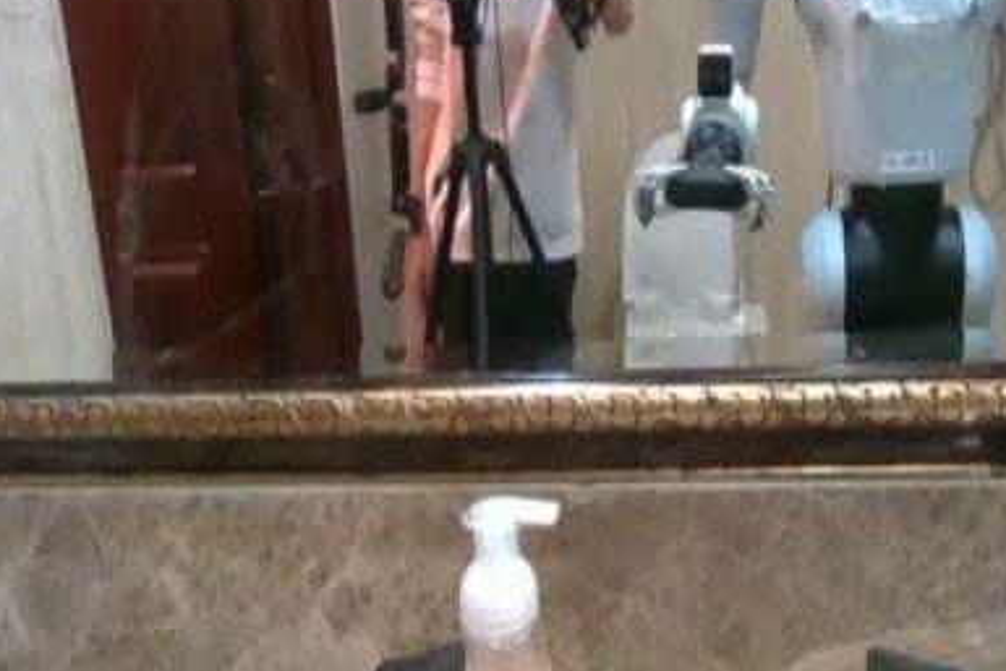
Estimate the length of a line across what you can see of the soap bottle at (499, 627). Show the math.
Actual size ≈ 4.4 cm
Opposite edges: (464, 627), (543, 628)
Size in the image = √((543 − 464)² + (628 − 627)²) = 79 px
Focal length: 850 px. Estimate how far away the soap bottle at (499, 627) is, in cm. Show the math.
Distance from the camera = focal length × actual size / size in the image = 850 × 4.4 / 79 = 47.3 cm
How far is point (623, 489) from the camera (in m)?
0.57
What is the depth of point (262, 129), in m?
1.93
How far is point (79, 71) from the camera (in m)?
1.21
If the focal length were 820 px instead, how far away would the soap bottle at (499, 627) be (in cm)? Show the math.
Distance from the camera = focal length × actual size / size in the image = 820 × 4.4 / 79 = 45.7 cm
